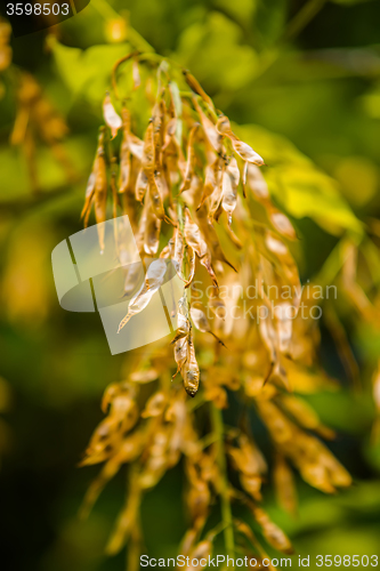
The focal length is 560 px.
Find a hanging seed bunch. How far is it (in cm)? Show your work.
Pixel: (215, 322)
Opposite edges: (164, 62), (233, 551)
Size in the image = √((233 - 164)² + (551 - 62)²) = 494 px
True size ≈ 17.6 cm
Depth = focal length · true size / size in the image = 560 · 17.6 / 494 = 20.0 cm
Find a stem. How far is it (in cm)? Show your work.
Pixel: (224, 481)
Opposite edges: (212, 403), (231, 556)
Size in the image = √((231 - 212)² + (556 - 403)²) = 154 px
True size ≈ 5.6 cm
Depth = focal length · true size / size in the image = 560 · 5.6 / 154 = 20.4 cm
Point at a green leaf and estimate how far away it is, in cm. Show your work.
Pixel: (300, 183)
Opposite edges: (236, 127), (360, 233)
Size in the image = √((360 - 236)² + (233 - 127)²) = 163 px
True size ≈ 6.6 cm
Depth = focal length · true size / size in the image = 560 · 6.6 / 163 = 22.7 cm
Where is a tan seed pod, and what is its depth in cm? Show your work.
Pixel: (111, 117)
Opposite edges: (106, 94), (114, 137)
Size in the image = √((114 - 106)² + (137 - 94)²) = 44 px
True size ≈ 1.4 cm
Depth = focal length · true size / size in the image = 560 · 1.4 / 44 = 17.8 cm
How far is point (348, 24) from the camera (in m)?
0.280
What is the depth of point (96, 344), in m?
0.304
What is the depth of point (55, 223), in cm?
26.5
